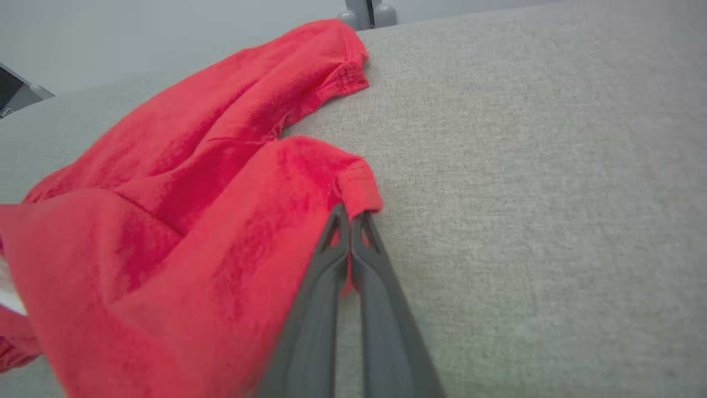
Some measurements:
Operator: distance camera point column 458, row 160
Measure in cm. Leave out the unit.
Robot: 14.8
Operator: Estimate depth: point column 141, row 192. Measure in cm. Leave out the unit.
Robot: 14.1
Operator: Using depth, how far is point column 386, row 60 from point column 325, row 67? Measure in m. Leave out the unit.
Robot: 0.052
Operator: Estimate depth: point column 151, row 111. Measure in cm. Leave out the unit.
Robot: 19.1
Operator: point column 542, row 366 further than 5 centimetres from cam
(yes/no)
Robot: yes
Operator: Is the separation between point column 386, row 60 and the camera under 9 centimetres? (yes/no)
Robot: no
